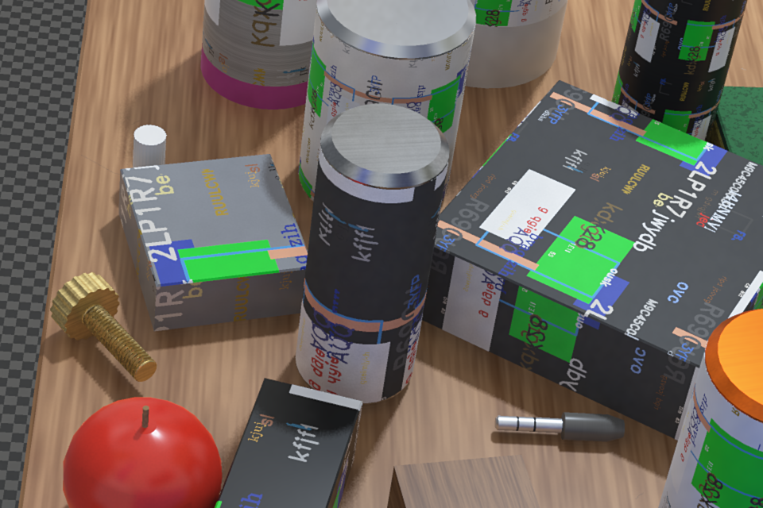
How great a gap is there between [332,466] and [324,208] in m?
0.106

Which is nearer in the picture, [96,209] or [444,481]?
[444,481]

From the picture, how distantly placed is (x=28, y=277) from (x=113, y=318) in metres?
1.107

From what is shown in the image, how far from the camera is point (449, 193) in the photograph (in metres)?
1.060

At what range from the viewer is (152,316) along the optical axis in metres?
0.963

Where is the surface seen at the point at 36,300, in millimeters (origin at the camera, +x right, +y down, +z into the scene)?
(-324, 44, 2006)

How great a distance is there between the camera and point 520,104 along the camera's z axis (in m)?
1.119

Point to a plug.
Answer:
[568,425]

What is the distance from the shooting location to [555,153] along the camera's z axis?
1.016 m

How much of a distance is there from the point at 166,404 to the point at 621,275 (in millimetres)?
223

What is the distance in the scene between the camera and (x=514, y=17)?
1.098 metres

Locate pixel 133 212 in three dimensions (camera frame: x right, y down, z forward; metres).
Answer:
(-0.113, -0.019, 0.981)

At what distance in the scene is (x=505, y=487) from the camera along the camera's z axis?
33.99 inches

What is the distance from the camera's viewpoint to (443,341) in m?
0.981

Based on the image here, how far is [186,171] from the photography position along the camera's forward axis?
100.5 cm

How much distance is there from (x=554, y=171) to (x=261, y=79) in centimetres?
16.7

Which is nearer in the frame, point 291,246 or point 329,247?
point 329,247

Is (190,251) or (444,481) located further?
(190,251)
